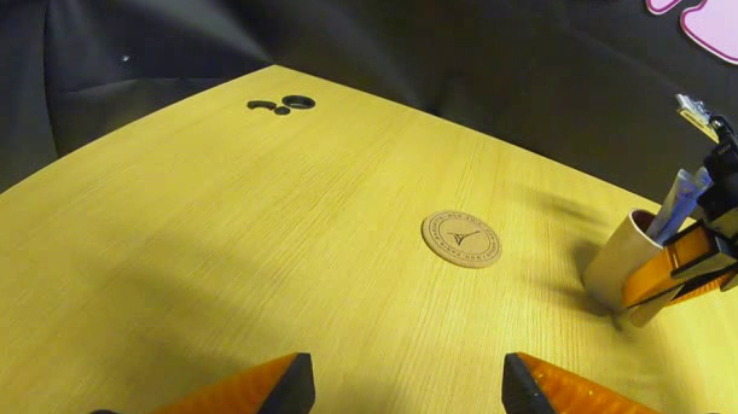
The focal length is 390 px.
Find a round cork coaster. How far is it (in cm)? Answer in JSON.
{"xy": [460, 238], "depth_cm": 41.2}
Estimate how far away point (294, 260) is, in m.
0.319
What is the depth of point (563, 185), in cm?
60.1
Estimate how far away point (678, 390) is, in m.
0.284
